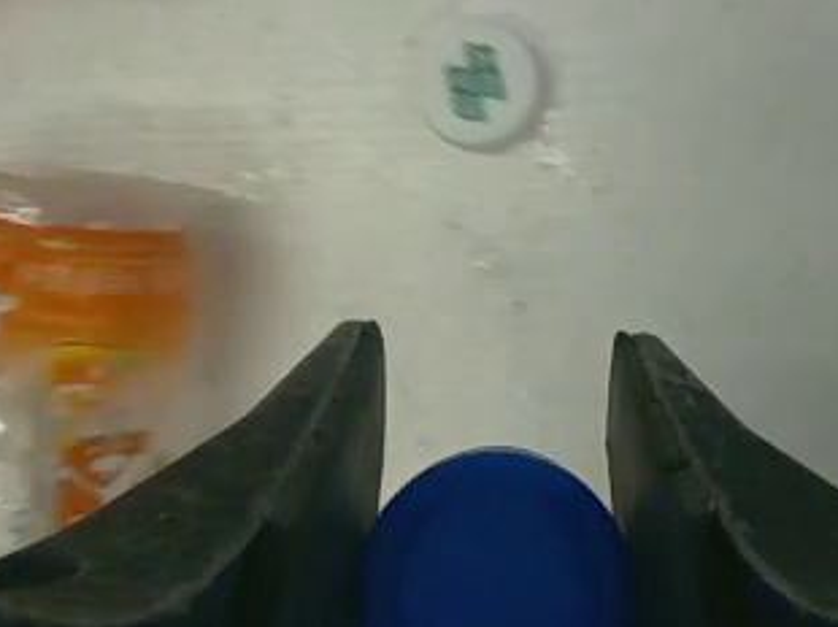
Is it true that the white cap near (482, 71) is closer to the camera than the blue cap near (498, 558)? No.
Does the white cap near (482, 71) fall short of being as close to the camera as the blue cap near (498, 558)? Yes.
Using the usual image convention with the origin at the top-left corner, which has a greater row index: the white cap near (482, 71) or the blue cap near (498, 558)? The blue cap.
